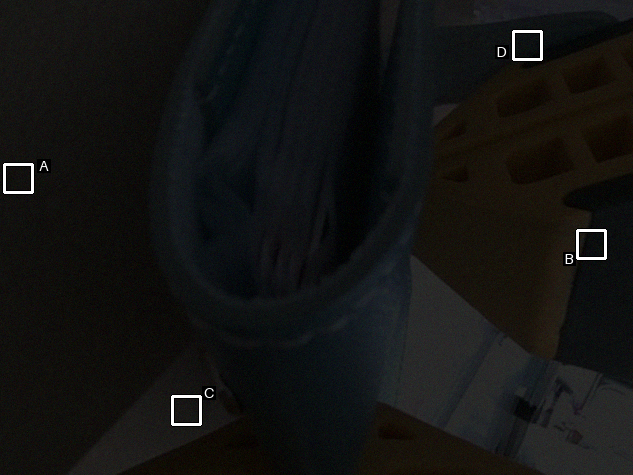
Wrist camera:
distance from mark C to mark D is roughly 10 cm
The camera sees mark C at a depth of 11 cm.
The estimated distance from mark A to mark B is 8 cm.
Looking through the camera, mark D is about 12 cm away.
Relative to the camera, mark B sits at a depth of 9 cm.
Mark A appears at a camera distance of 6 cm.
